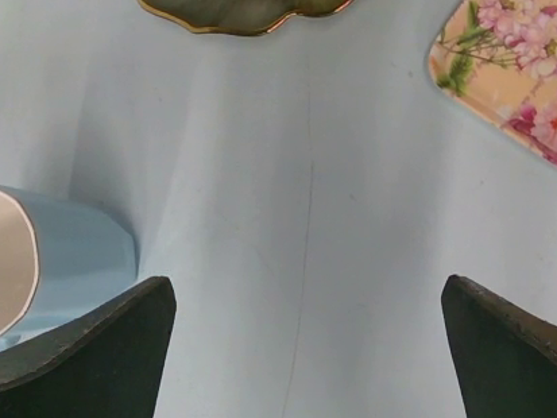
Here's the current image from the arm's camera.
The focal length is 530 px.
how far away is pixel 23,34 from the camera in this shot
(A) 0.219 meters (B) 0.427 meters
B
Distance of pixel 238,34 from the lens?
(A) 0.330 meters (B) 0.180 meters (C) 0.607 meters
A
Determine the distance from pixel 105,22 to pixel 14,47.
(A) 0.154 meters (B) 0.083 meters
B
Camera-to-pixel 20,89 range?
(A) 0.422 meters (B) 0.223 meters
A
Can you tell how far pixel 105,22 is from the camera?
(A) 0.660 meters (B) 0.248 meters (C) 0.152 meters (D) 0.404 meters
D
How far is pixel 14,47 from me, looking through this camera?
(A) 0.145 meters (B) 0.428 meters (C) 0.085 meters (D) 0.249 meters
B
